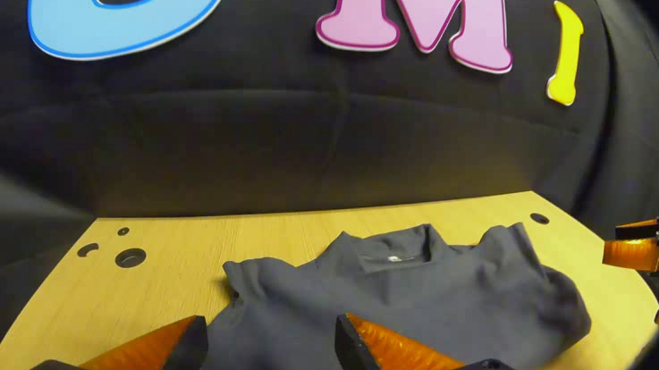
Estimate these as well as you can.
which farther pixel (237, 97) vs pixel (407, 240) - Pixel (407, 240)
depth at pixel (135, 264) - 346 millimeters
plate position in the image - Not in the image
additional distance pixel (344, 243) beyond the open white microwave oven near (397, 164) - Can't see any open white microwave oven
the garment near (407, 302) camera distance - 326 millimeters
